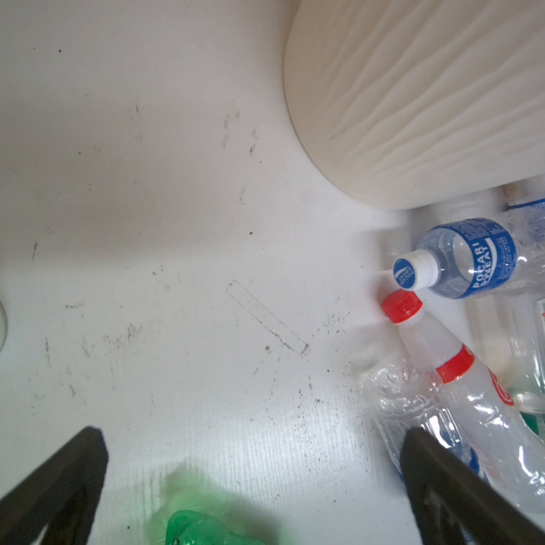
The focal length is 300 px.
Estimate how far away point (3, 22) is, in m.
0.220
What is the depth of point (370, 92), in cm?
18.5
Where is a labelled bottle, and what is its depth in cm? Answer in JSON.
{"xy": [475, 254], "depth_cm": 24.2}
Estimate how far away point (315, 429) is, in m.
0.260
